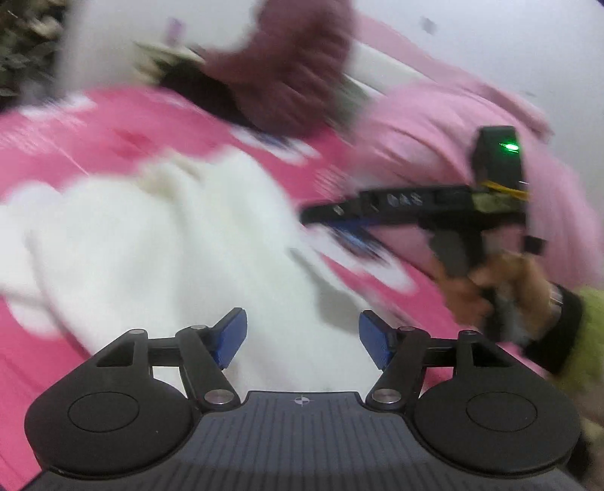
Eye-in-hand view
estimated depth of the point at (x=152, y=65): 108.5 centimeters
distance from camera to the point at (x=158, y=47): 102.6 centimeters
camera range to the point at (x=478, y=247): 18.7 centimeters
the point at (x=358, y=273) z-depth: 39.3 centimeters
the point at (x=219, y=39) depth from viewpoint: 124.9 centimeters
